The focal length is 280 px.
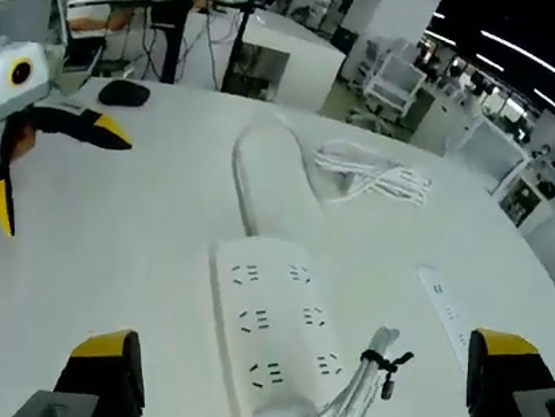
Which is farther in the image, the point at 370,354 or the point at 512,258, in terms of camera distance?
the point at 512,258

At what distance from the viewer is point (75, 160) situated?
312mm

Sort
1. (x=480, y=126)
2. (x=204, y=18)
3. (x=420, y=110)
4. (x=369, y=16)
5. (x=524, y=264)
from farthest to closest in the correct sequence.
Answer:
(x=369, y=16) → (x=420, y=110) → (x=204, y=18) → (x=480, y=126) → (x=524, y=264)

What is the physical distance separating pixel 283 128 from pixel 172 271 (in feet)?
1.288

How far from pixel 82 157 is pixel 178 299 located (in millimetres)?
250

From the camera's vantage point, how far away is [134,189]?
31.1 centimetres

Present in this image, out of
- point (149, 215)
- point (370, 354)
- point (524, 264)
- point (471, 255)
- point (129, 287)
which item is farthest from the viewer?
point (524, 264)

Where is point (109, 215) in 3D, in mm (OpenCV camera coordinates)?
(-185, 6, 273)

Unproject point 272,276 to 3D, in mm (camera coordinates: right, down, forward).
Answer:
(-5, 61, 250)

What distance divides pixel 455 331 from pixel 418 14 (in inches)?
193.50

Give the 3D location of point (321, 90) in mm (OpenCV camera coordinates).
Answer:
(326, -929, 2080)

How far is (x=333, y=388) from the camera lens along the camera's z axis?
18.3cm

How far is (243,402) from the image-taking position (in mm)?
180

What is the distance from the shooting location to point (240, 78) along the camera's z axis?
240.1 centimetres

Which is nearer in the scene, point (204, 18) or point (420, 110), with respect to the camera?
point (204, 18)

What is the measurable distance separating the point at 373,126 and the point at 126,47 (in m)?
2.496

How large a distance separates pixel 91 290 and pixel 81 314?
0.085 feet

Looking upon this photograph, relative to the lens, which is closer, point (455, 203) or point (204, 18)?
point (455, 203)

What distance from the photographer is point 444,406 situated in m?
0.207

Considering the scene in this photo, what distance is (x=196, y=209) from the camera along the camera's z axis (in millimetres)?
322

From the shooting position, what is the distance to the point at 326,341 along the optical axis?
216 millimetres

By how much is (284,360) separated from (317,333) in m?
0.040

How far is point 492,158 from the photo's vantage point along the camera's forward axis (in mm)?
1409
